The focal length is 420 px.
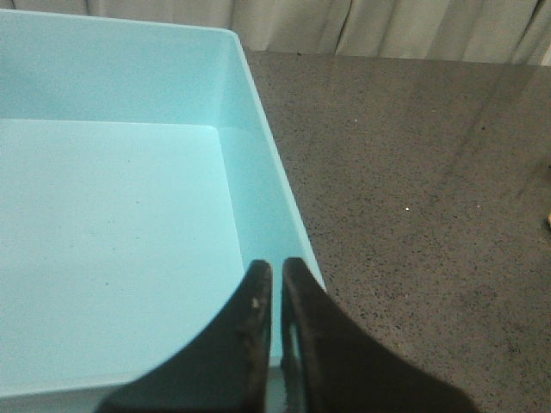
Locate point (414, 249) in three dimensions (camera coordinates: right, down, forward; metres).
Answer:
(0.120, 0.053, 0.369)

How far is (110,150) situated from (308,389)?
36.9 centimetres

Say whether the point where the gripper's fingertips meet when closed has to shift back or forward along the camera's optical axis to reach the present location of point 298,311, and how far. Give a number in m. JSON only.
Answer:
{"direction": "back", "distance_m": 0.032}

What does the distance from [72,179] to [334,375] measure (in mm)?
350

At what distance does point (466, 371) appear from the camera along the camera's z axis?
289 millimetres

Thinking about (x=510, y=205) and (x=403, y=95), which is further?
(x=403, y=95)

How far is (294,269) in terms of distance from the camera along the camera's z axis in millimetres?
105

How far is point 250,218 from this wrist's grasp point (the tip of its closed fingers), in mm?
186

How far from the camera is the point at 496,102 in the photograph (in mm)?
633

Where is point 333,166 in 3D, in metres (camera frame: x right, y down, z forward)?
(0.061, -0.024, 0.447)

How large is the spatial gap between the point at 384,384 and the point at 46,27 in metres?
0.394

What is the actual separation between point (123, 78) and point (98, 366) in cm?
25.4

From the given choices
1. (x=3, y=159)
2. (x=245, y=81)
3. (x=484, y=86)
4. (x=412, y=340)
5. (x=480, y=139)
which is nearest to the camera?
(x=412, y=340)

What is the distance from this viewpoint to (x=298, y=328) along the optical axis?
0.083 meters

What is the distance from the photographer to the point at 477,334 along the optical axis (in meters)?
0.313

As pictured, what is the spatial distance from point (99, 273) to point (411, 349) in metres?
0.222

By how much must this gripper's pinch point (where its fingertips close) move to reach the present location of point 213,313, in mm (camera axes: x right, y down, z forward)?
(-42, 51, 171)

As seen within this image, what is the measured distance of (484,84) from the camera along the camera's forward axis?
680mm

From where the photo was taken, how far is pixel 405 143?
19.95 inches

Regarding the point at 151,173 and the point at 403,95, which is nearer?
the point at 151,173

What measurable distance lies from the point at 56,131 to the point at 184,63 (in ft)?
0.447

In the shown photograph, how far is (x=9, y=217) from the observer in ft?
1.046

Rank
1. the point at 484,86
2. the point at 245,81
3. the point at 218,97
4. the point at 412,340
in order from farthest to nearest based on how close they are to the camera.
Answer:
the point at 484,86, the point at 218,97, the point at 245,81, the point at 412,340

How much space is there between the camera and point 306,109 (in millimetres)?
532

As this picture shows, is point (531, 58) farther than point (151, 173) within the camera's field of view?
Yes

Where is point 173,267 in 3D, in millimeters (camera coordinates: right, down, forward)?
(-75, 57, 309)

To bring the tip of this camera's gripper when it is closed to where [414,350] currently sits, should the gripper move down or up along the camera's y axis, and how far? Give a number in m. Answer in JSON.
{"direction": "down", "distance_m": 0.078}
